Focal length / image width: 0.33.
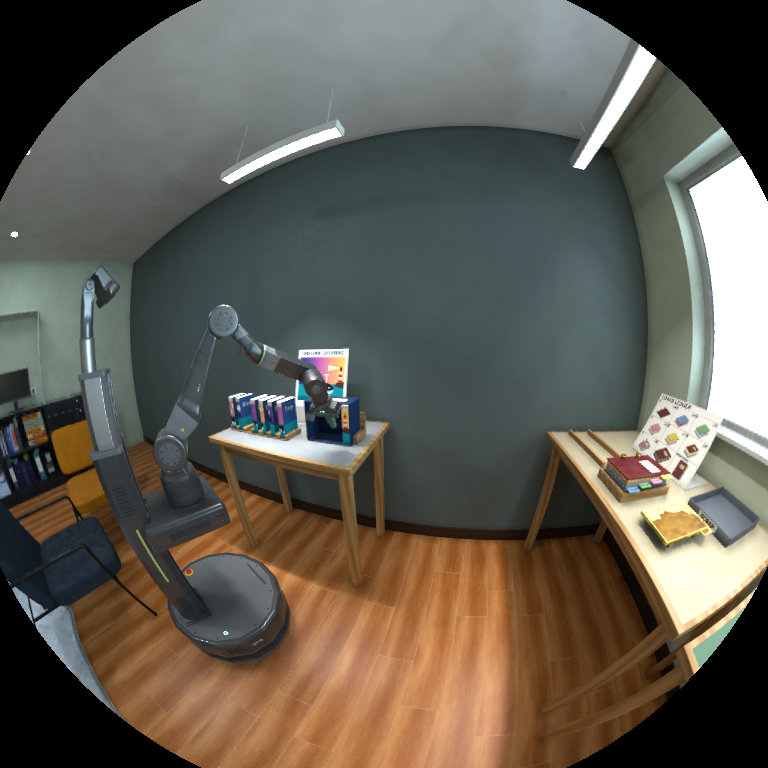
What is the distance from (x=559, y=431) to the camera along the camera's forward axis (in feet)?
3.714

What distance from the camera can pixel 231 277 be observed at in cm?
154.8

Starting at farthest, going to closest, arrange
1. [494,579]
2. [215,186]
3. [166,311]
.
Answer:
1. [166,311]
2. [215,186]
3. [494,579]

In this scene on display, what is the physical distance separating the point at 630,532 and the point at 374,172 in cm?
193.8

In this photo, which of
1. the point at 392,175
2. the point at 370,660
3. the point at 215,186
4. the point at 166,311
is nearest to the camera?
the point at 370,660

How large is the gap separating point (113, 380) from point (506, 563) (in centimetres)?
458.7

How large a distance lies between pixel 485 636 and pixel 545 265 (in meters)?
1.786

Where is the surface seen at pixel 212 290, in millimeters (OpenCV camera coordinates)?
(-1362, -742, 1625)

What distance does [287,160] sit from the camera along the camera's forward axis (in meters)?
1.254

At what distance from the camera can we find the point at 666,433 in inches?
22.99

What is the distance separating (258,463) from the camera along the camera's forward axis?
1759mm

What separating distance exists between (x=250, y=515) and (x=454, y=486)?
4.823 ft

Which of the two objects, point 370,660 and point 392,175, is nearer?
point 370,660

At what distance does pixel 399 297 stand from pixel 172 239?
259.6 cm

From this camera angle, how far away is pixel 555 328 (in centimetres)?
105.9

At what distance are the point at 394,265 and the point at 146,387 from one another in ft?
10.757

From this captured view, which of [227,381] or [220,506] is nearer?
[220,506]

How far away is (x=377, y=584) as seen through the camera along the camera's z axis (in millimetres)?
1064

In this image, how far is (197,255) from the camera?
1.636m

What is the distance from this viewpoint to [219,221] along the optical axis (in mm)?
1515

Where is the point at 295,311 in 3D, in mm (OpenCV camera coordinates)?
(-532, -436, 1438)

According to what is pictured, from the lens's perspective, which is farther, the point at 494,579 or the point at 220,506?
the point at 494,579

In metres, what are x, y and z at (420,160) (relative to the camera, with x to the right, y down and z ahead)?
(0.209, -1.281, 1.065)
